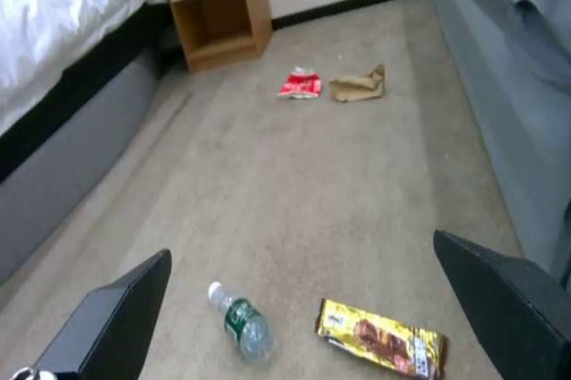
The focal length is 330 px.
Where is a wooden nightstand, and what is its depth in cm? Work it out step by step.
Position in the image: (222, 23)
Edges: (175, 24), (270, 7)
Apparent size = √((270 − 175)² + (24 − 7)²) = 97 px
Real size ≈ 49.7 cm
Distance from the camera = focal length × real size / apparent size = 330 × 49.7 / 97 = 169.1 cm
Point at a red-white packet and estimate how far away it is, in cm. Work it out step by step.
Position in the image: (300, 85)
Edges: (285, 82), (322, 82)
Apparent size = 322 − 285 = 37 px
Real size ≈ 14.2 cm
Distance from the camera = focal length × real size / apparent size = 330 × 14.2 / 37 = 126.6 cm
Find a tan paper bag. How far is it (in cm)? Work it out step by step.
Position in the image: (358, 85)
Edges: (332, 95), (385, 79)
Apparent size = √((385 − 332)² + (95 − 79)²) = 55 px
Real size ≈ 17.4 cm
Distance from the camera = focal length × real size / apparent size = 330 × 17.4 / 55 = 104.4 cm
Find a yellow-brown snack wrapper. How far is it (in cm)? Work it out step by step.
Position in the image: (382, 341)
Edges: (315, 322), (443, 361)
Apparent size = √((443 − 315)² + (361 − 322)²) = 134 px
Real size ≈ 20.1 cm
Distance from the camera = focal length × real size / apparent size = 330 × 20.1 / 134 = 49.5 cm
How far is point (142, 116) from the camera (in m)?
1.484
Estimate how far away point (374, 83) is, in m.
1.063
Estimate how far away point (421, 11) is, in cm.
146.7
